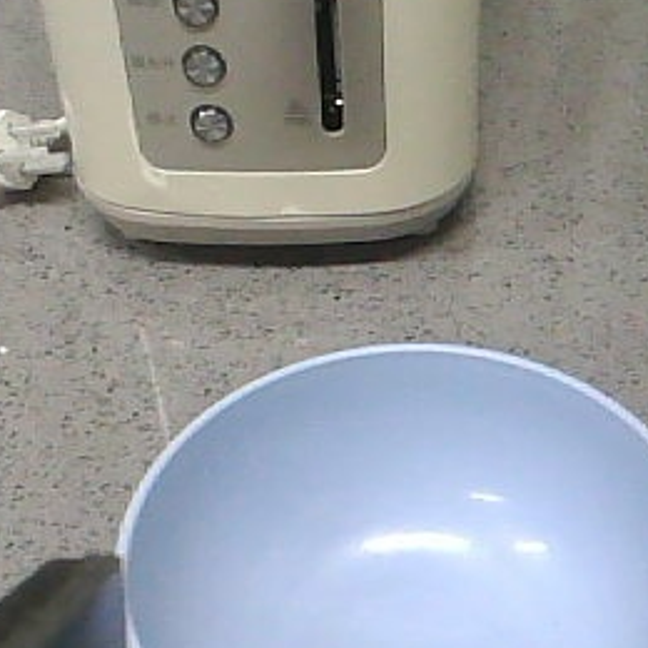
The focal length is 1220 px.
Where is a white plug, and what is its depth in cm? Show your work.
Position in the image: (1, 145)
Endpoints: (9, 113), (9, 188)
Apparent size = 188 - 113 = 75 px
Actual size ≈ 2.9 cm
Distance = focal length · actual size / apparent size = 1220 · 2.9 / 75 = 47.2 cm
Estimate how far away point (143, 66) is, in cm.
39.4
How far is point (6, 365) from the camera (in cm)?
41.1
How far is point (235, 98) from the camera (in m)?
0.398
